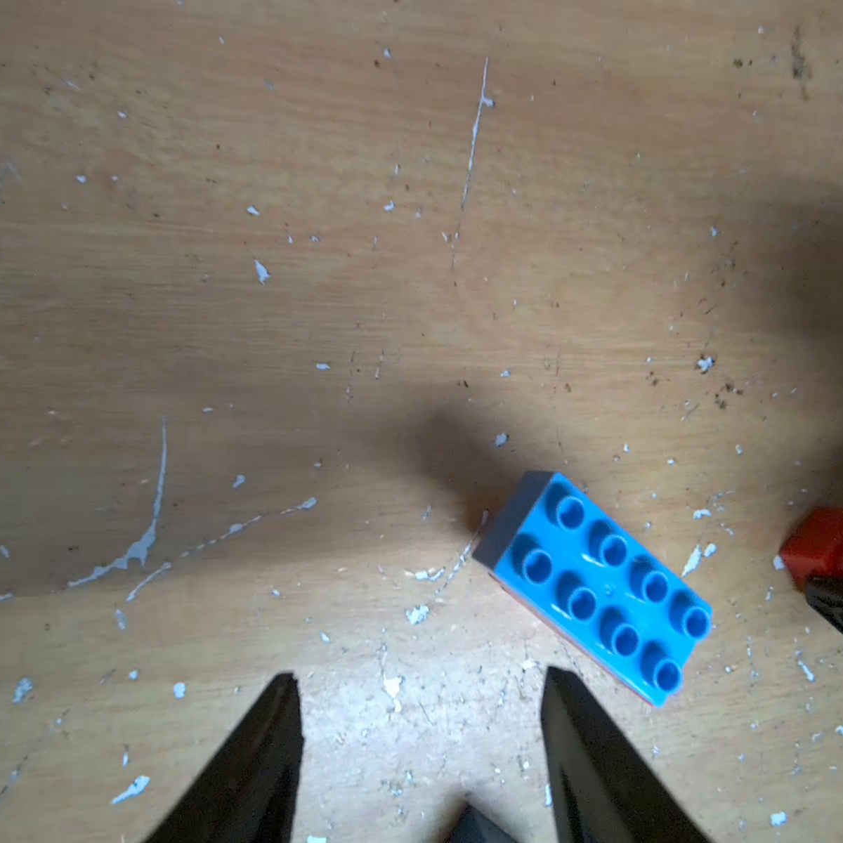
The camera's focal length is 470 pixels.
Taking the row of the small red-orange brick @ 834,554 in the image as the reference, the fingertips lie below it.
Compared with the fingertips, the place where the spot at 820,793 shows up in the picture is lower.
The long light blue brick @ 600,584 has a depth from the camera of 151 mm.
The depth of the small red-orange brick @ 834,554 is 200 mm.
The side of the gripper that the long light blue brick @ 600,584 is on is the right.
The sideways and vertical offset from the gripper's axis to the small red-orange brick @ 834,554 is 178 mm right and 47 mm down.
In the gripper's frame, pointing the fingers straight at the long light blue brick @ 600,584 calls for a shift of 60 mm right and 23 mm down.
